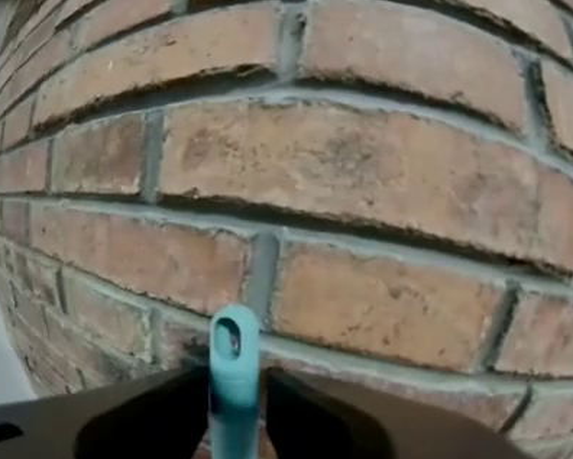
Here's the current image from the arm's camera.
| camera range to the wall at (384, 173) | 85 mm |
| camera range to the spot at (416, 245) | 85 mm |
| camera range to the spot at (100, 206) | 107 mm |
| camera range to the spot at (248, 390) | 85 mm |
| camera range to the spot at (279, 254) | 93 mm |
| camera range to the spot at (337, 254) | 90 mm |
